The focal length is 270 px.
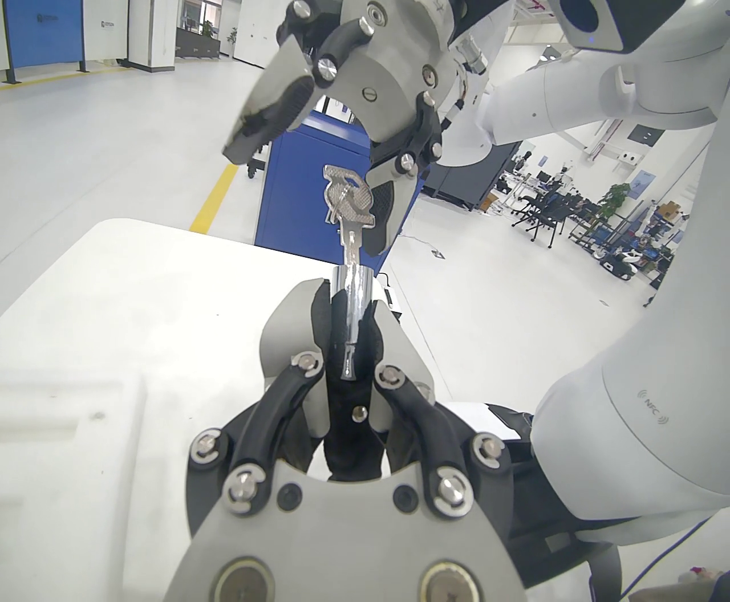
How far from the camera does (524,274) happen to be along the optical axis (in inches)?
124.02

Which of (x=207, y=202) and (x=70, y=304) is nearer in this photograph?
(x=70, y=304)

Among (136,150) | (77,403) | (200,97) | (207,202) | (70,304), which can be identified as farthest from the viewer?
(200,97)

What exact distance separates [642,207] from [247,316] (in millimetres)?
7454

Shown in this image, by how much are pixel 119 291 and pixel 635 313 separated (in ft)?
17.111

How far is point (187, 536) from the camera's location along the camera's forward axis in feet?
0.758

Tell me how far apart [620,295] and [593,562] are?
4856 millimetres

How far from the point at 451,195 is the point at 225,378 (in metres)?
4.777

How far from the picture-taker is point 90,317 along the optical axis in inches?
14.05

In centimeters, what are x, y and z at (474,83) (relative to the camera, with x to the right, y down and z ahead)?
(9.7, -17.2, 20.1)

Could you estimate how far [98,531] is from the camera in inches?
7.49

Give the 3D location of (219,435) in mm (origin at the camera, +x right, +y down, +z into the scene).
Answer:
(-36, 35, 73)

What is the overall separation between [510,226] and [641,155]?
338.9cm

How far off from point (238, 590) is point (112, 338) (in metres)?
0.423

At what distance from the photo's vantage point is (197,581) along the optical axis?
0.044 m

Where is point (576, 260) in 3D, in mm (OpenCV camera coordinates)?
(3950, -792, 4580)

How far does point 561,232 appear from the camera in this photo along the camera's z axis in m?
5.601

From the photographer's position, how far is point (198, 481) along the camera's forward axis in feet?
0.208

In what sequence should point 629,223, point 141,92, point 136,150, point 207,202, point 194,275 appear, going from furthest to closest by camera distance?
point 629,223, point 141,92, point 136,150, point 207,202, point 194,275

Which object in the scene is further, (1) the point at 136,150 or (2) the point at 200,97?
(2) the point at 200,97

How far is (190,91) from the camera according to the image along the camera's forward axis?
13.686 feet

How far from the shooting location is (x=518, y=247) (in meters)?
3.960

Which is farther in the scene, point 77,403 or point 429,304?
point 429,304
